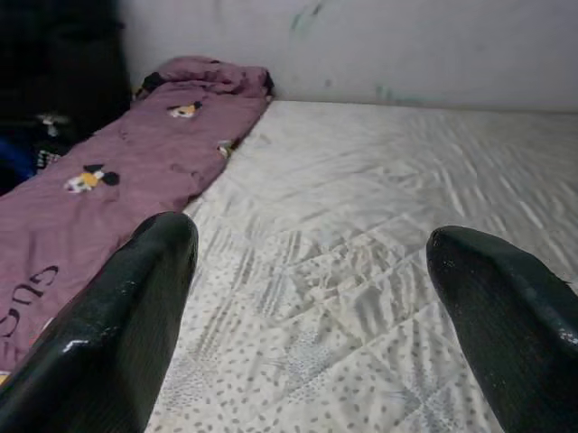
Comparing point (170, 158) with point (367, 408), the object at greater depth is point (170, 158).
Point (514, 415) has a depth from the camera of 68 mm.
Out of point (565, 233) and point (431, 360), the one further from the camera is point (565, 233).
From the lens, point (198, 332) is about 524 mm away.
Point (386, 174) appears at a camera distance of 885 mm.
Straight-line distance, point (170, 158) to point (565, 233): 871 mm.
